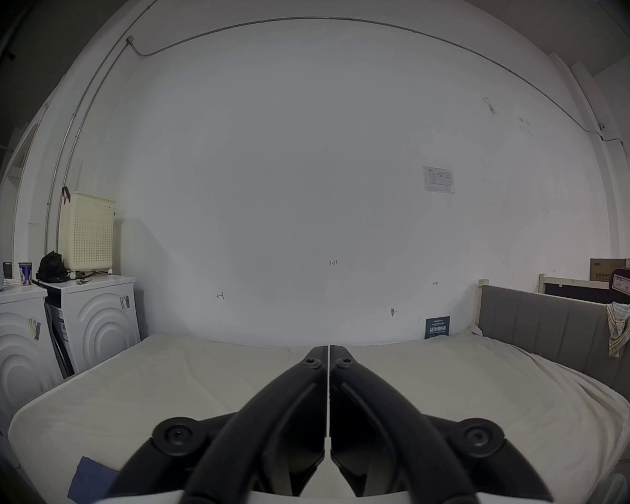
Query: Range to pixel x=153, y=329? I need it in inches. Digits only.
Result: 45.2
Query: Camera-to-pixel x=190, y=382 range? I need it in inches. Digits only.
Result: 24.5
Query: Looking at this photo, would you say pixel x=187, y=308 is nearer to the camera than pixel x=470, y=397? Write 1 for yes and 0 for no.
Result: 0
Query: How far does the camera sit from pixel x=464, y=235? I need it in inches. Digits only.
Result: 44.9
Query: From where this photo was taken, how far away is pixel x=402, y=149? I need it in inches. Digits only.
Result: 45.3
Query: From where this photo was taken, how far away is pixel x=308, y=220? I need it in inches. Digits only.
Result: 45.3
